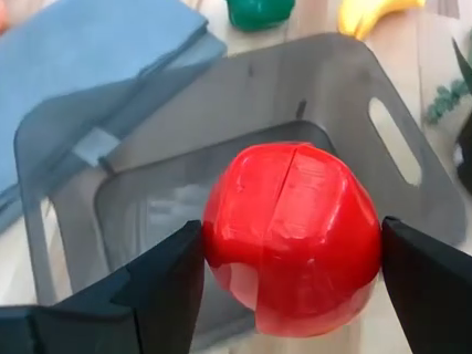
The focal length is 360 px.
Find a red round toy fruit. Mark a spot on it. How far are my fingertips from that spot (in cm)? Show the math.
Where the fingertips would meet: at (290, 236), depth ≈ 11.0 cm
Red round toy fruit: at (292, 224), depth ≈ 8.3 cm
Ahead = object depth − fingertip depth = 8.3 − 11.0 = -2.7 cm
Right of the fingertips ≈ -0.2 cm
Down from the fingertips ≈ -0.8 cm
Total distance = √(ahead² + right² + down²) = √((-2.7)² + (-0.2)² + (-0.8)²) = 2.8 cm
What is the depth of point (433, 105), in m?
0.286
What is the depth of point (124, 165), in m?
0.248
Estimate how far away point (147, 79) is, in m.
0.193
